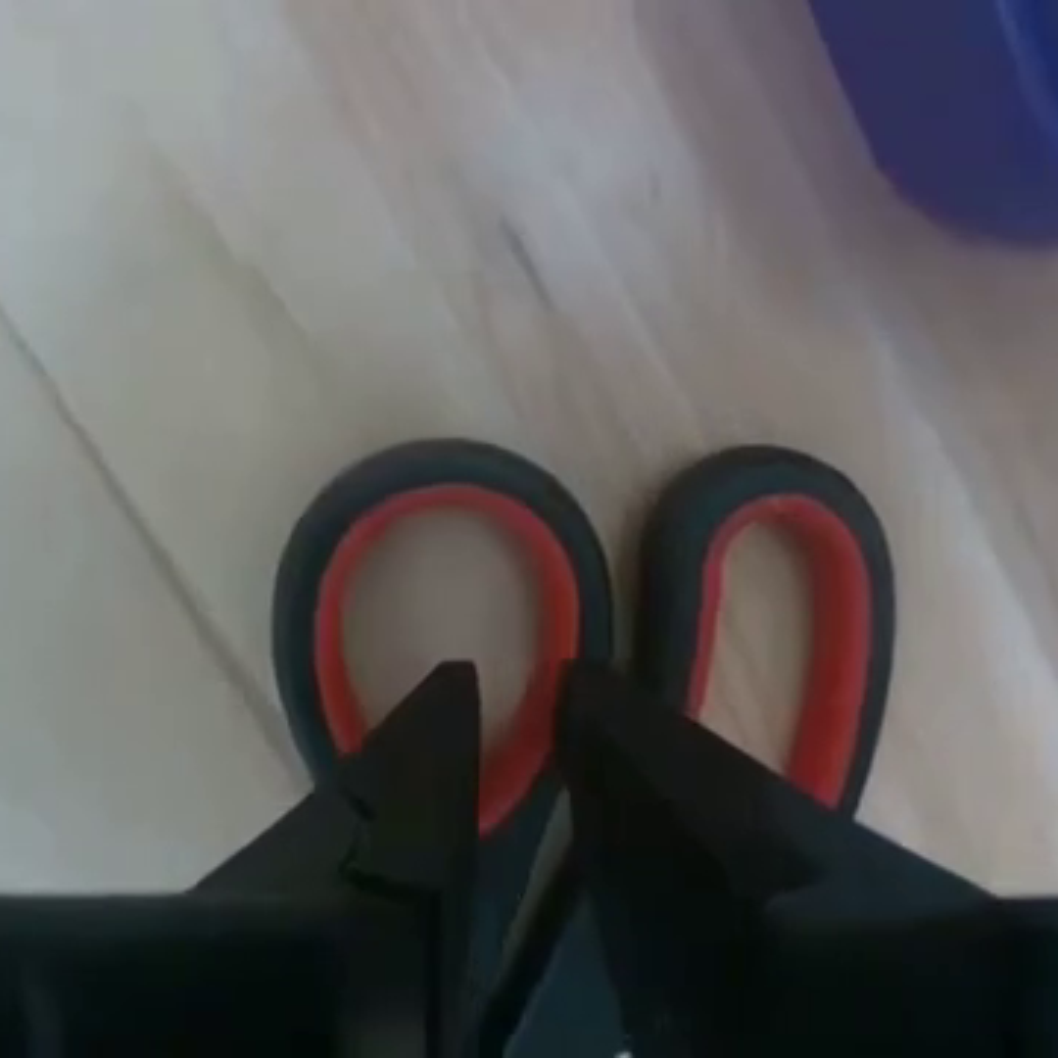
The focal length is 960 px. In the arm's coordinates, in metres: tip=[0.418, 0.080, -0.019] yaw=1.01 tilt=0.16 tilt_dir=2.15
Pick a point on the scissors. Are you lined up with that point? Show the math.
Scissors: pixel (539, 1000)
Going straight down, the gripper lands at: (532, 697)
Error right in the image: about -0.001 m
Error up in the image: about -0.029 m
Image right, in the arm's axes = (cos(yaw), sin(yaw)) = (cos(1.01), sin(1.01)) = (0.532, 0.847)
Image up, in the arm's axes = (-sin(yaw), cos(yaw)) = (-0.847, 0.532)
Move = error right * image right + error up * image up = -0.001 * (0.532, 0.847) + (-0.029) * (-0.847, 0.532) = (0.024, -0.016) m
New position = tip + move = (0.418, 0.080) + (0.024, -0.016) = (0.442, 0.064) m
Length of the move = sqrt(0.024^2 + (-0.016)^2) = 0.029 m
Lined up (within 0.02 m)? 0.029 >= 0.02, so no
